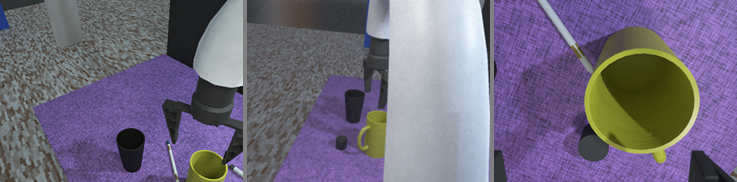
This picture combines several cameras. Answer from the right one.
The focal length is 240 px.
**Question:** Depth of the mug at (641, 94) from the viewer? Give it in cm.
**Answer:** 25.0 cm.

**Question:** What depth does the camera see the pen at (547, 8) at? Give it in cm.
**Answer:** 23.5 cm.

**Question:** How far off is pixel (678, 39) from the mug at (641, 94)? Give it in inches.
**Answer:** 2.7 in.

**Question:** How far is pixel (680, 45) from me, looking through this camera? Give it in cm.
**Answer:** 25.0 cm.

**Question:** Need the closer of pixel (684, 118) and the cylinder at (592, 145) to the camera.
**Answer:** Pixel (684, 118).

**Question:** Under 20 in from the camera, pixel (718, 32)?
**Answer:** Yes.

